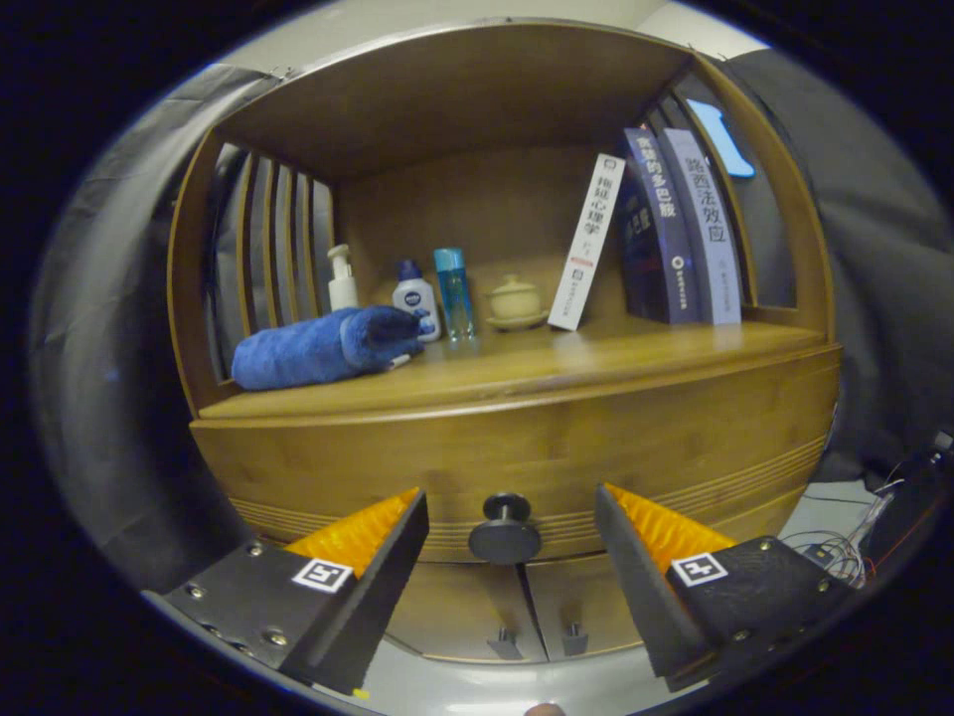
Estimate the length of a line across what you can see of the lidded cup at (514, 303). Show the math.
True size: about 6.7 cm
Endpoints: (491, 311), (540, 295)
Apparent size = sqrt((540 - 491)^2 + (311 - 295)^2) = 52 px
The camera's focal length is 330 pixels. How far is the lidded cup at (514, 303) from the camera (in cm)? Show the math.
Depth = focal length * true size / apparent size = 330 * 6.7 / 52 = 42.5 cm
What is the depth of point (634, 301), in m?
0.43
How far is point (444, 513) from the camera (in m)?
0.18
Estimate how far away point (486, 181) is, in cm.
44.9
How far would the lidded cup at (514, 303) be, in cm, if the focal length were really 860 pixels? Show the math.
Depth = focal length * true size / apparent size = 860 * 6.7 / 52 = 110.8 cm
